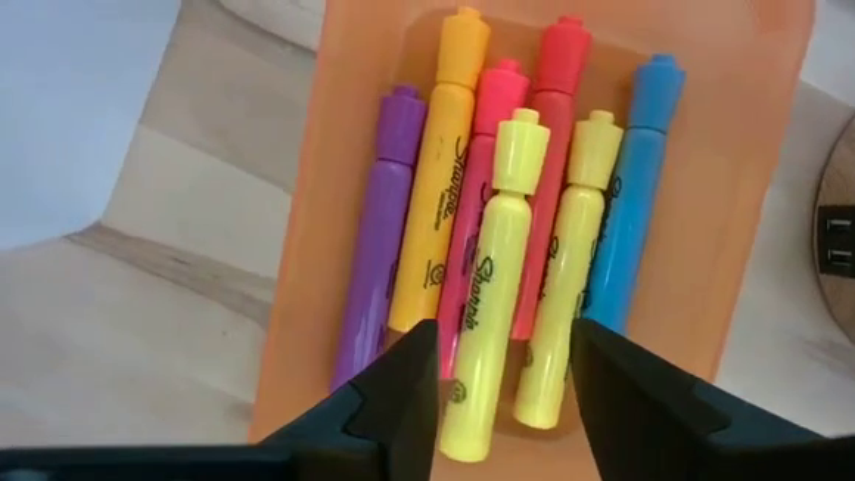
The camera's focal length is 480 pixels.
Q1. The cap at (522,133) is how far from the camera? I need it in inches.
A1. ~6.5 inches.

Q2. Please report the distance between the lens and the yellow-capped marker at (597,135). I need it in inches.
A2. ~7.0 inches.

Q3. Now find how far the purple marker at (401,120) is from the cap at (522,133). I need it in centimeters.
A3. ~4.5 centimeters.

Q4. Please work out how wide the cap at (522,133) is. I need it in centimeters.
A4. ~1.8 centimeters.

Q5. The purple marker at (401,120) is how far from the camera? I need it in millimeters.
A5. ~175 millimeters.

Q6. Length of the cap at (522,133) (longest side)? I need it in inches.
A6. ~1.1 inches.

